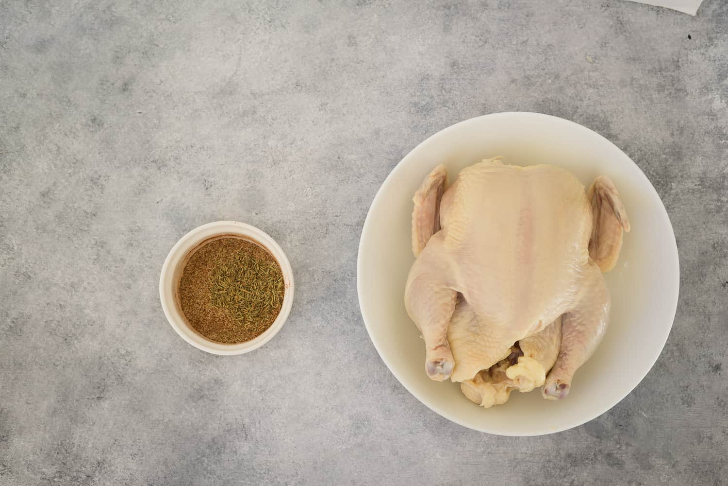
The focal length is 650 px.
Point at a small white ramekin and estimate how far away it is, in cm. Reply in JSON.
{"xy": [180, 263], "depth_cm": 56.7}
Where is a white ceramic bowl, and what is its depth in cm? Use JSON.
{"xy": [625, 281], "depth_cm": 51.8}
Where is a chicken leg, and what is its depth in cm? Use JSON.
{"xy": [432, 306], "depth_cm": 47.6}
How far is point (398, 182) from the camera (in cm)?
50.9
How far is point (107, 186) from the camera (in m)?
0.599
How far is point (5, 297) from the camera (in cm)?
59.6
